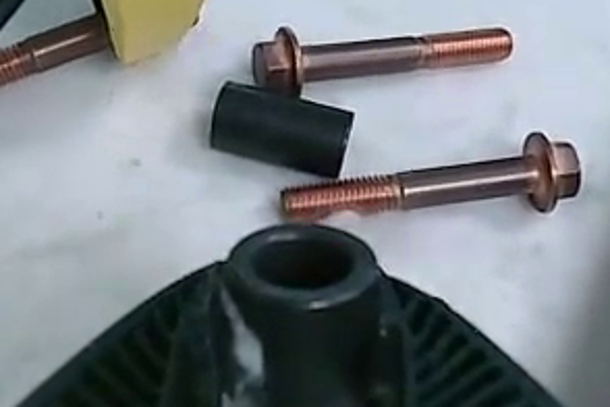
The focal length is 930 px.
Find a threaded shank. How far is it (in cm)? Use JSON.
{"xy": [308, 204], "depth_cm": 22.3}
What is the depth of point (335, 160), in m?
0.23
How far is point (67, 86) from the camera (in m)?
0.24
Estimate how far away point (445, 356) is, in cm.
11.4
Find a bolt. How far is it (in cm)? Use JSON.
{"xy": [544, 173], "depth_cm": 22.7}
